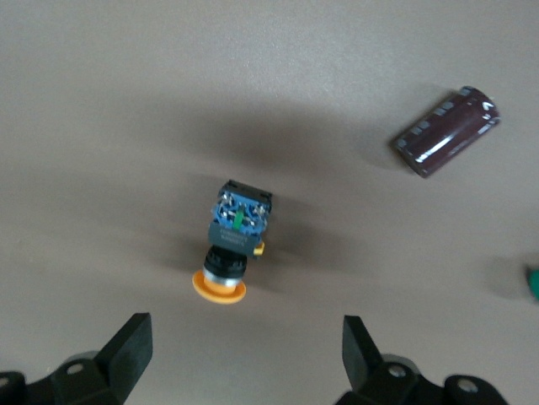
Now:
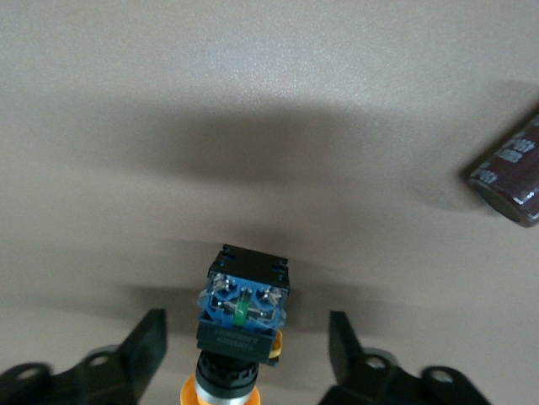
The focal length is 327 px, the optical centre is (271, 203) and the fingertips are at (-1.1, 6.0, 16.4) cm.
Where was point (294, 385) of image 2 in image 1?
[271, 287]
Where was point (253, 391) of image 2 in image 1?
[241, 280]
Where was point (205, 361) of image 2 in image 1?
[212, 254]
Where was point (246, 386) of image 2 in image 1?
[237, 272]
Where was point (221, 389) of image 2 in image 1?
[221, 271]
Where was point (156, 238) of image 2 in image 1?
[183, 172]
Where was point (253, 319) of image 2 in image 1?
[245, 225]
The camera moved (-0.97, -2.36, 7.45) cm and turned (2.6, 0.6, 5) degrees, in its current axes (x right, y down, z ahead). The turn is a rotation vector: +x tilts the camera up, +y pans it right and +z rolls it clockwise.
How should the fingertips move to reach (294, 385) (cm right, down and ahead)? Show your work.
In image 1: (271, 287)
Lens distortion: small
Without the rotation = (271, 287) rotated by (-2.6, -0.6, -5) degrees = (276, 303)
Disparity in y = 303 - 385 = -82 px
Pixels from centre = 303 - 203 = 100 px
Depth = (focal length × move down - pixels from centre × move ahead) / disparity = (327 × (-2.36) - 100 × 7.45) / (-82) = (-771.72 - 745) / (-82) = -1516.72 / (-82) = 18.5 cm
Right of the camera = (x - centre x) × depth / focal length = (294 - 271) × 18.5 / 327 = 1.3 cm
Down from the camera = (y - centre y) × depth / focal length = (385 - 203) × 18.5 / 327 = 10.3 cm
Offset = (right, down, depth) - fingertips = (1.3, 10.3, 18.5) - (-1.1, 6.0, 16.4) = (2.4, 4.3, 2.1) cm
Between the fingers? no
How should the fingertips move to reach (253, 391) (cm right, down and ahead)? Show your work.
In image 1: (241, 280)
Lens distortion: small
Without the rotation = (241, 280) rotated by (-2.6, -0.6, -5) degrees = (245, 298)
Disparity in y = 298 - 391 = -93 px
Pixels from centre = 298 - 203 = 95 px
Depth = (focal length × move down - pixels from centre × move ahead) / disparity = (327 × (-2.36) - 95 × 7.45) / (-93) = (-771.72 - 707.75) / (-93) = -1479.47 / (-93) = 15.9 cm
Right of the camera = (x - centre x) × depth / focal length = (253 - 271) × 15.9 / 327 = -0.9 cm
Down from the camera = (y - centre y) × depth / focal length = (391 - 203) × 15.9 / 327 = 9.1 cm
Offset = (right, down, depth) - fingertips = (-0.9, 9.1, 15.9) - (-1.1, 6.0, 16.4) = (0.2, 3.1, -0.5) cm
Between the fingers? no
